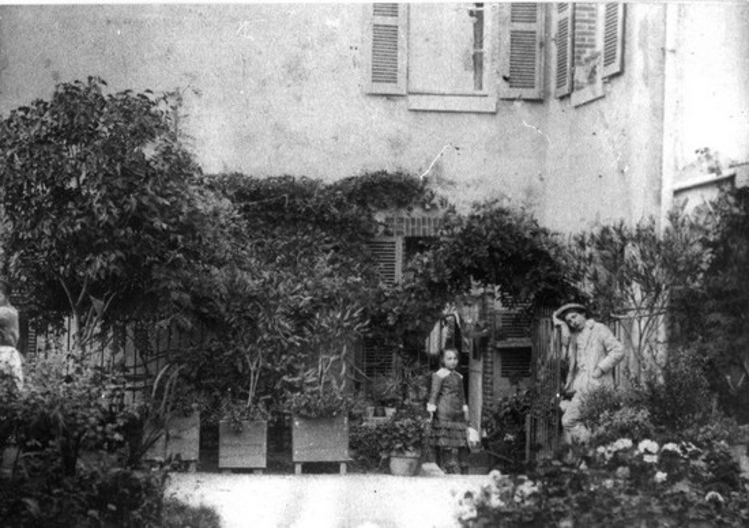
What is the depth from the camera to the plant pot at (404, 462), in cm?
1095.3
